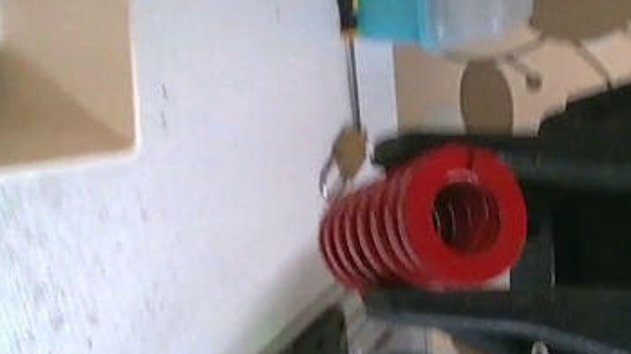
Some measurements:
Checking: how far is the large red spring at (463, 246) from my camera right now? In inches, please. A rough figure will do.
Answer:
6 inches
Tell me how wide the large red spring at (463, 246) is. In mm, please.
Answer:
25 millimetres
